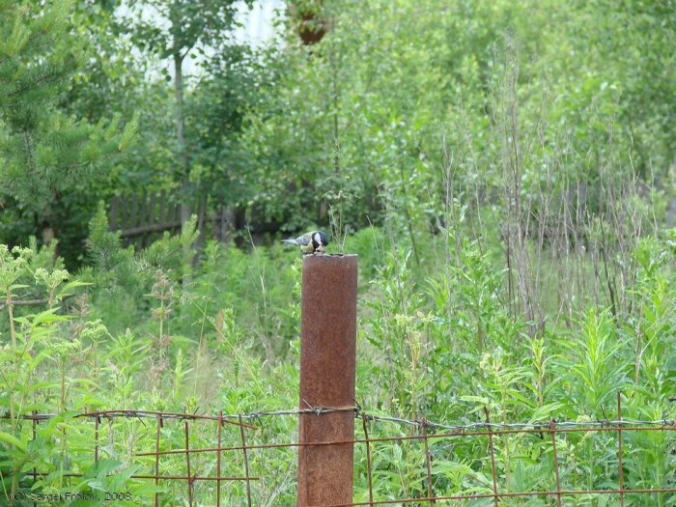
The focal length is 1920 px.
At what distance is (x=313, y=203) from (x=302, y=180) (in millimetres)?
567

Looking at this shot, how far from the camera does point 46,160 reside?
1212 centimetres

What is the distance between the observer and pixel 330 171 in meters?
24.3

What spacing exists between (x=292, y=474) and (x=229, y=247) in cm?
1482

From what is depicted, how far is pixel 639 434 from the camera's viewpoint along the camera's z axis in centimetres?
657

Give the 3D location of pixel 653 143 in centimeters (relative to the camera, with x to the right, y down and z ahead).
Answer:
(460, -160, 2792)

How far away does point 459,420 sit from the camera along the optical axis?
7.96 meters

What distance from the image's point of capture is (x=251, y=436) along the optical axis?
303 inches

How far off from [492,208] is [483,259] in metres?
3.31

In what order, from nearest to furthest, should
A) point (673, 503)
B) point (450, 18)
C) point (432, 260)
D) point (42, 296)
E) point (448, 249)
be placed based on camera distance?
point (673, 503), point (448, 249), point (42, 296), point (432, 260), point (450, 18)

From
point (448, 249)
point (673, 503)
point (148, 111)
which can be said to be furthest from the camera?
point (148, 111)

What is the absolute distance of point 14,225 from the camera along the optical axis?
2169 cm

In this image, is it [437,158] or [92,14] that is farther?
[437,158]

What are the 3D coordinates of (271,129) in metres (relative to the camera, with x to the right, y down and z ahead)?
(-0.89, -1.67, 25.81)

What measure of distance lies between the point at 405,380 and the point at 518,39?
381cm

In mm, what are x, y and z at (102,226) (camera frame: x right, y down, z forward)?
(-1590, -183, 12953)

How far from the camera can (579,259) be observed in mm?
10484

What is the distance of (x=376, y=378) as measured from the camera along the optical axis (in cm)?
845

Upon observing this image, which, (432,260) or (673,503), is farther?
(432,260)

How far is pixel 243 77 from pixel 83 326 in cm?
1346

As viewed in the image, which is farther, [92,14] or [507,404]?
[92,14]

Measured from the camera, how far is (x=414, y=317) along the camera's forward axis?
7441mm

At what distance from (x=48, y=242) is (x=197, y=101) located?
282 centimetres
